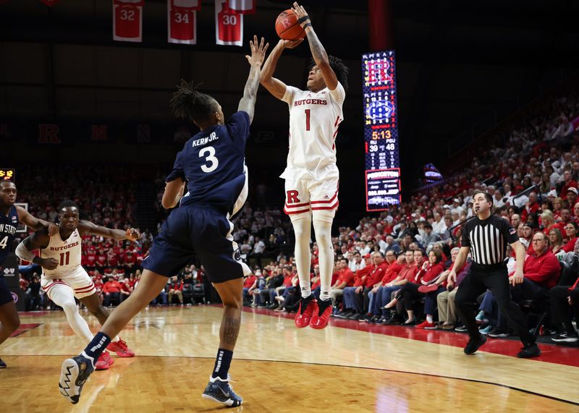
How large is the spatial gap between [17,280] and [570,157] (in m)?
14.0

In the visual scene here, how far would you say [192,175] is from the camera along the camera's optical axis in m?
3.92

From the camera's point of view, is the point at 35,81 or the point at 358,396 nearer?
the point at 358,396

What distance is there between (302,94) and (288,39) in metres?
0.54

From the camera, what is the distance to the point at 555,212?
387 inches

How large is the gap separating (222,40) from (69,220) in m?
11.8

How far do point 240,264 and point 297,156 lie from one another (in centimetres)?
154

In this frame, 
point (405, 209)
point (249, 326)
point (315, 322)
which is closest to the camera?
point (315, 322)

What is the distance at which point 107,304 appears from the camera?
18.6 metres

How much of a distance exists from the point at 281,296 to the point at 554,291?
993cm

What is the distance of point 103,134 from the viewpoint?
2675cm

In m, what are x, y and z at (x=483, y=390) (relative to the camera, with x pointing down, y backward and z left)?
(1.27, -4.03, -1.33)

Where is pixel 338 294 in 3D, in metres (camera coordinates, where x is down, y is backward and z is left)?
(1.96, -13.03, -1.09)

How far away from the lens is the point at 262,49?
4539 millimetres

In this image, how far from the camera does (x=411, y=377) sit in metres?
4.60

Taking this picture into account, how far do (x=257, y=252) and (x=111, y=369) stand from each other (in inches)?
678

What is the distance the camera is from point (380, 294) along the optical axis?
11.2m

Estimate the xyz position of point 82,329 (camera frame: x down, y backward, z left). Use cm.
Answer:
(130, -617, 218)

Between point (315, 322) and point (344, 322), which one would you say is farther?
point (344, 322)

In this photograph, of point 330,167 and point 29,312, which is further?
point 29,312

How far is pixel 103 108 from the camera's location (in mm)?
27109

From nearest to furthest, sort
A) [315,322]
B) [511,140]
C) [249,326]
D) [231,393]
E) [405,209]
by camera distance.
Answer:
[231,393], [315,322], [249,326], [405,209], [511,140]

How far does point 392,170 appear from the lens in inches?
683
